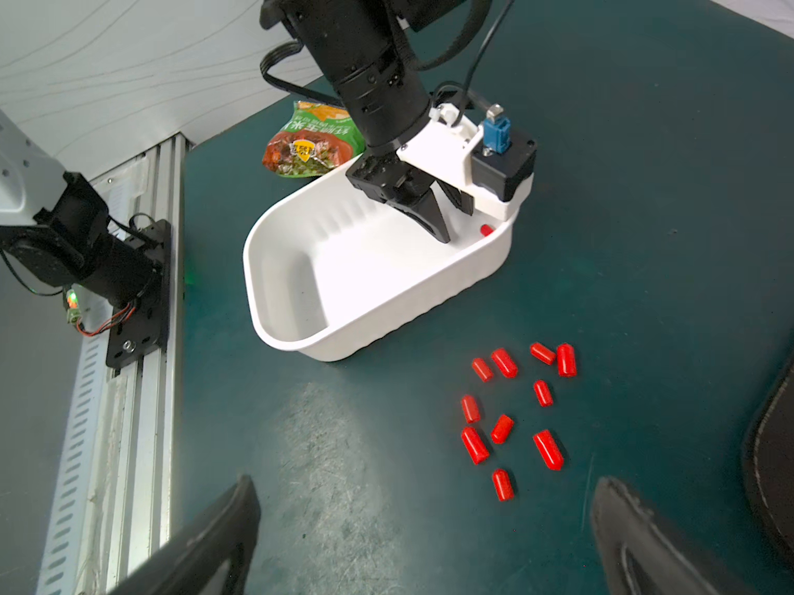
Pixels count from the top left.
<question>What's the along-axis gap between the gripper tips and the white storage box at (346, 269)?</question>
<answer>30.3 cm</answer>
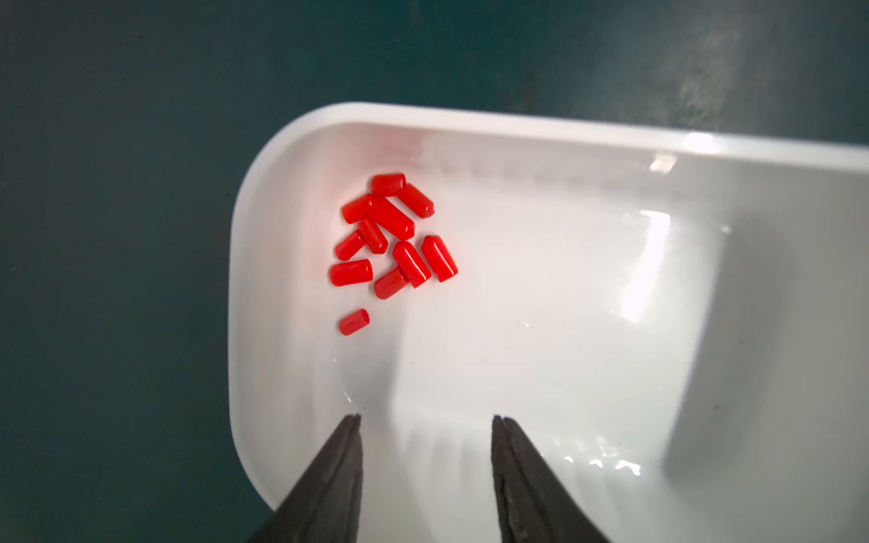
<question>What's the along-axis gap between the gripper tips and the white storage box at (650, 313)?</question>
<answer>6.5 cm</answer>
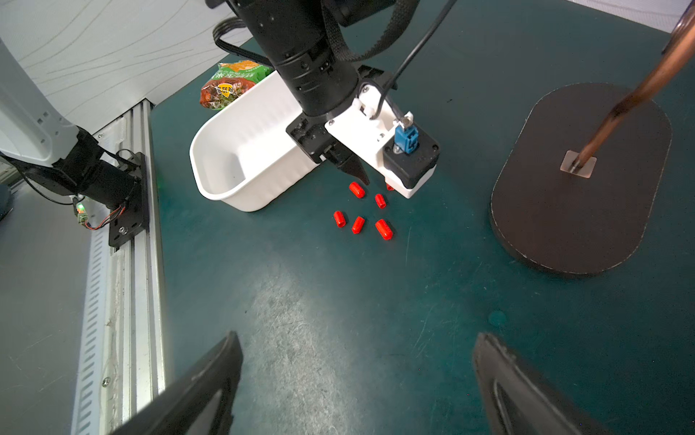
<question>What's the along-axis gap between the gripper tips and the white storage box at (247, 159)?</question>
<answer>36.4 cm</answer>
